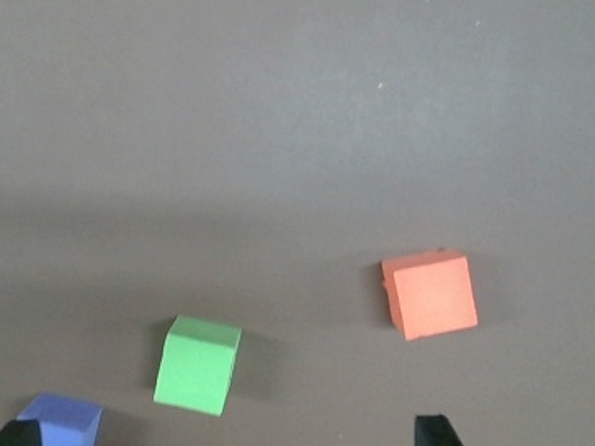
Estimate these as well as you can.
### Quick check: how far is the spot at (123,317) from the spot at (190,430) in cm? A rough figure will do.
Approximately 12 centimeters.

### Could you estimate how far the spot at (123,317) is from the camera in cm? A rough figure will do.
Approximately 58 centimeters.

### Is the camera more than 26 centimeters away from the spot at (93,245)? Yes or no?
Yes.

